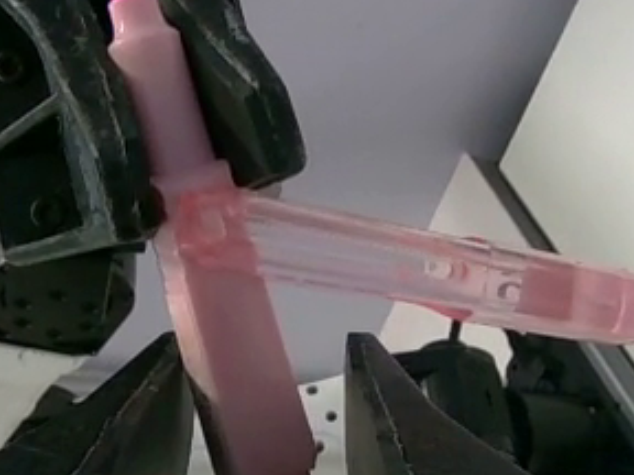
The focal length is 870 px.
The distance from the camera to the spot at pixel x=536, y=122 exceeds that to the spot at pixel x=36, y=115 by 534 millimeters.
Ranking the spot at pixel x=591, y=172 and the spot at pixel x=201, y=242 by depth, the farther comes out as the spot at pixel x=591, y=172.
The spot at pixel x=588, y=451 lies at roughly 536 millimeters from the camera.
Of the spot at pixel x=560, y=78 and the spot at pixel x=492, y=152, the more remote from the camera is the spot at pixel x=492, y=152.
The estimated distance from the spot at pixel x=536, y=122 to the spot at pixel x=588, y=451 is 272 millimeters.
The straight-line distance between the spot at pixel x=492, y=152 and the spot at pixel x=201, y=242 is 684 millimeters.
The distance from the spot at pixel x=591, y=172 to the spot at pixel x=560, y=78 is 92 millimeters.
